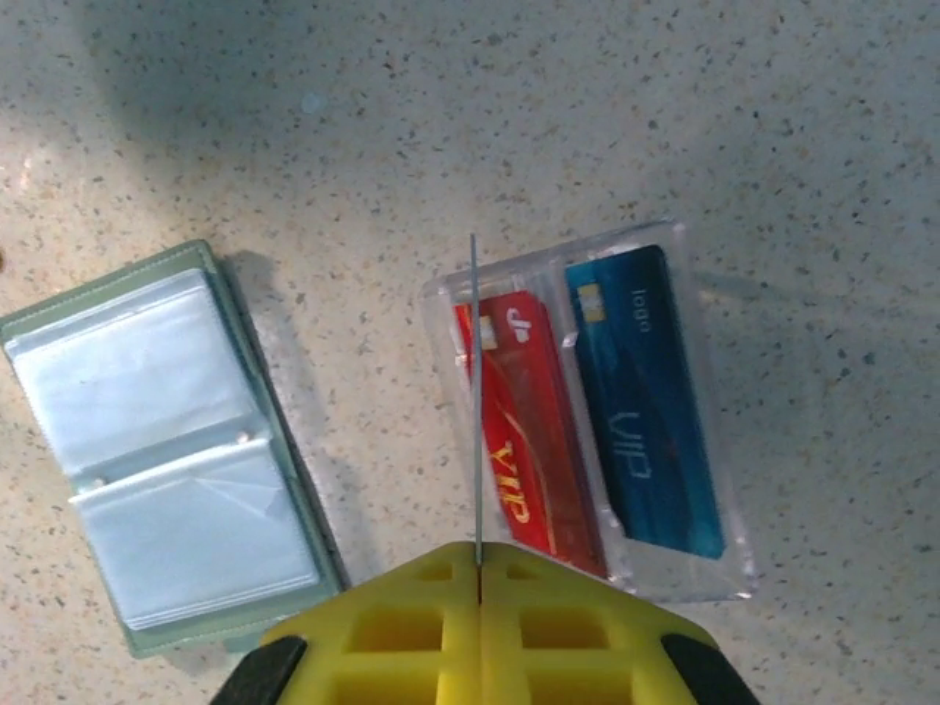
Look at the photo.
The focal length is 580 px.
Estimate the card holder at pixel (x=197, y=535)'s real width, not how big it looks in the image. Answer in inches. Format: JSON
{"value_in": 2.5}
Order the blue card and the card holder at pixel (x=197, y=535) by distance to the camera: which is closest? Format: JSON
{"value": "blue card"}
